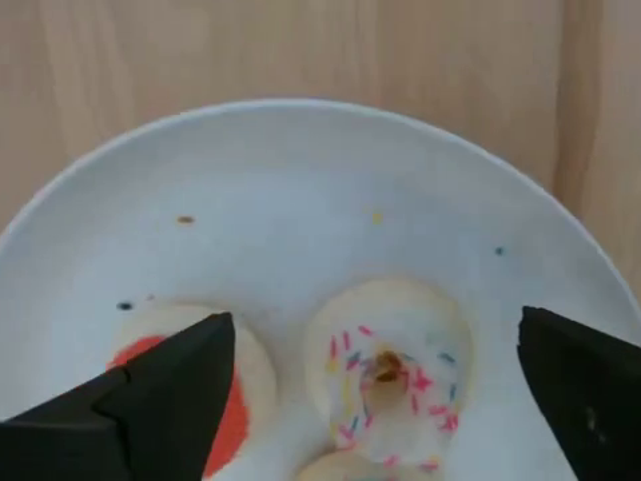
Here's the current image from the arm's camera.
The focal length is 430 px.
* **distance from camera to the red donut seen at (237, 416):** 12 centimetres
* **Distance (pixel (478, 356), the red donut seen at (237, 416)):** 7 centimetres
* **depth of pixel (562, 24):** 11 centimetres
* **measured distance pixel (562, 24) to pixel (28, 193):** 16 centimetres
